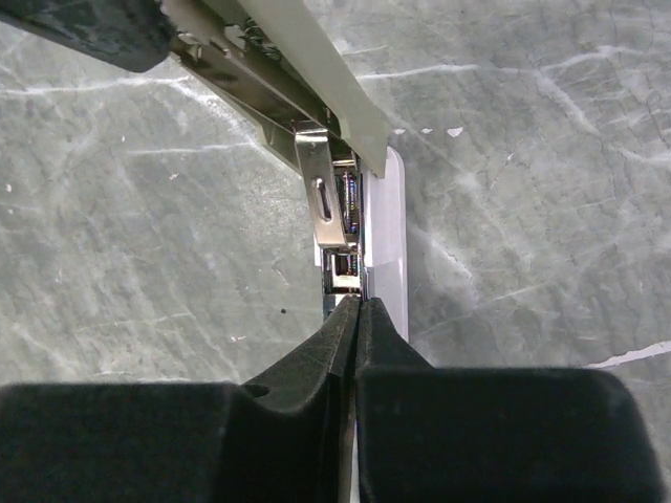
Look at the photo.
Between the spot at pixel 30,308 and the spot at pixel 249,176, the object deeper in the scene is the spot at pixel 30,308.
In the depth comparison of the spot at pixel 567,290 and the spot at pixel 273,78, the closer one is the spot at pixel 273,78.
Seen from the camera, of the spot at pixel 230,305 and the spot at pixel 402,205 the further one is the spot at pixel 230,305.
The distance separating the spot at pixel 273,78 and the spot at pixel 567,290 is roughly 0.127m.
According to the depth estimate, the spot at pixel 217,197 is 0.199m from the camera.
